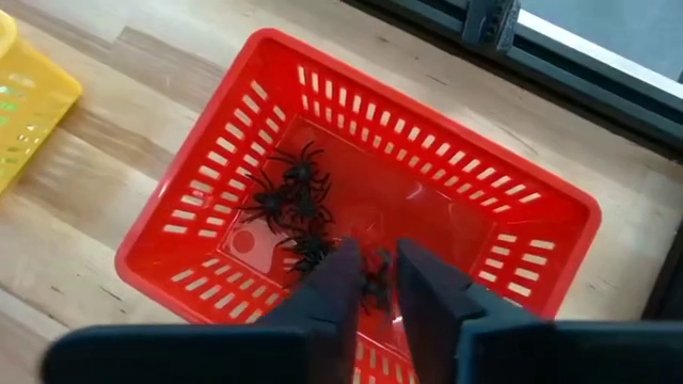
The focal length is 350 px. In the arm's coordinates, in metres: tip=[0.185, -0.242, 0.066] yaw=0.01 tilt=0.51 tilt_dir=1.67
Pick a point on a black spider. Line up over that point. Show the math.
Black spider: at (376, 287)
Where the gripper would land: (376, 248)
Gap right in the image ≈ 0.001 m
Gap up in the image ≈ -0.019 m
Image right, in the arm's axes = (cos(yaw), sin(yaw)) = (cos(0.01), sin(0.01)) = (1.000, 0.010)
Image up, in the arm's axes = (-sin(yaw), cos(yaw)) = (-0.010, 1.000)
Move = gap right × image right + gap up × image up = 0.001 × (1.000, 0.010) + (-0.019) × (-0.010, 1.000) = (0.001, -0.019) m
New position = tip + move = (0.185, -0.242) + (0.001, -0.019) = (0.186, -0.261) m
Distance to move = √(0.001² + (-0.019)²) = 0.019 m
Lined up before the move (within 0.02 m)? 0.019 < 0.02, so yes
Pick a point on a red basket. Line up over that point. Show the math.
Red basket: at (267, 86)
Where the gripper would land: (376, 248)
Gap right in the image ≈ -0.049 m
Gap up in the image ≈ 0.073 m
Image right, in the arm's axes = (cos(yaw), sin(yaw)) = (cos(0.01), sin(0.01)) = (1.000, 0.010)
Image up, in the arm's axes = (-sin(yaw), cos(yaw)) = (-0.010, 1.000)
Move = gap right × image right + gap up × image up = -0.049 × (1.000, 0.010) + 0.073 × (-0.010, 1.000) = (-0.050, 0.073) m
New position = tip + move = (0.185, -0.242) + (-0.050, 0.073) = (0.135, -0.169) m
Distance to move = √((-0.050)² + 0.073²) = 0.088 m
Lined up before the move (within 0.02 m)? 0.088 ≥ 0.02, so no
